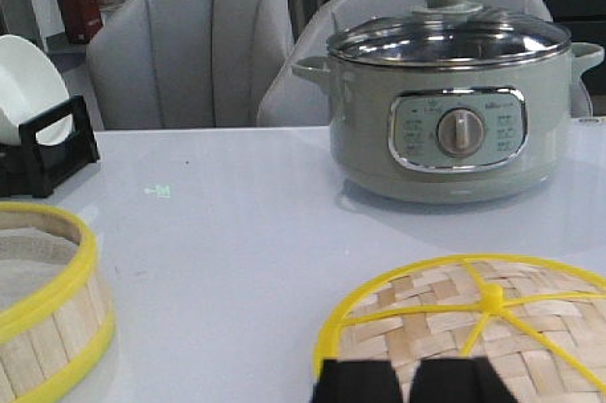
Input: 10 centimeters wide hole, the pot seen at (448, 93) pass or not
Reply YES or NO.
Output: NO
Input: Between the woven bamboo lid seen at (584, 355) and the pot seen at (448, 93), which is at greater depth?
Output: The pot
